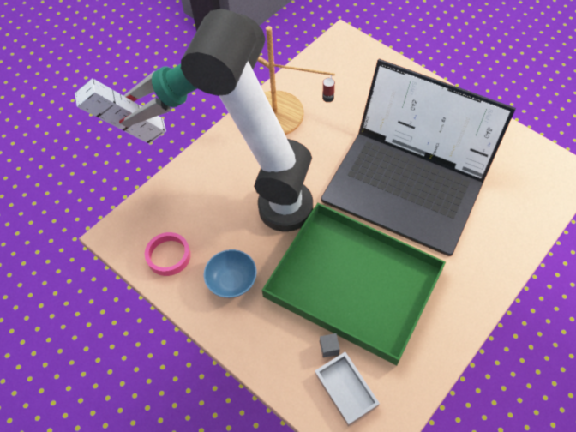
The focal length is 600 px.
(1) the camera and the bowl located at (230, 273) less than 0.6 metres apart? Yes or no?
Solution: No
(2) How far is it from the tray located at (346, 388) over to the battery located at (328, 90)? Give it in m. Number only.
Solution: 0.61
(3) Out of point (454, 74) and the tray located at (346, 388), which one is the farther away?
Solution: point (454, 74)
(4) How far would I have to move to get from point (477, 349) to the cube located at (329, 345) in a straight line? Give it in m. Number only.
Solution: 0.30
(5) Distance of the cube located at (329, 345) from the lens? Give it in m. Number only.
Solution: 1.16
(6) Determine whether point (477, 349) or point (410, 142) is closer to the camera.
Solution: point (477, 349)
